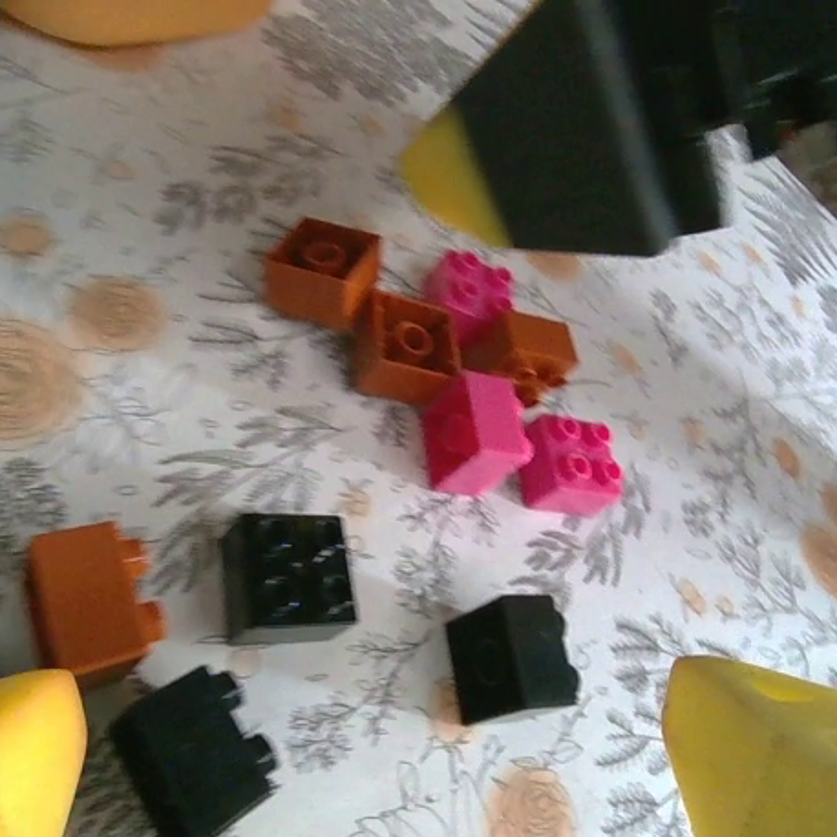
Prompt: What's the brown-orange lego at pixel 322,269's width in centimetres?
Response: 3.7

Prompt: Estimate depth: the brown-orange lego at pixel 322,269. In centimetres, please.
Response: 24.2

